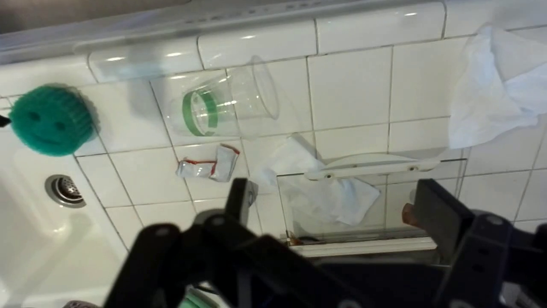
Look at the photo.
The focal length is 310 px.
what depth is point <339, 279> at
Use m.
Approx. 0.080 metres
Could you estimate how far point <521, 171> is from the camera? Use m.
Approx. 0.497 metres
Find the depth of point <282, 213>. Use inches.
Approx. 22.0 inches
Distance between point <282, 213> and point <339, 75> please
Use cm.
Approx. 26.1 centimetres
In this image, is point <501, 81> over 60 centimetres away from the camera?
No
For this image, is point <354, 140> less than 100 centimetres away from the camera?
Yes
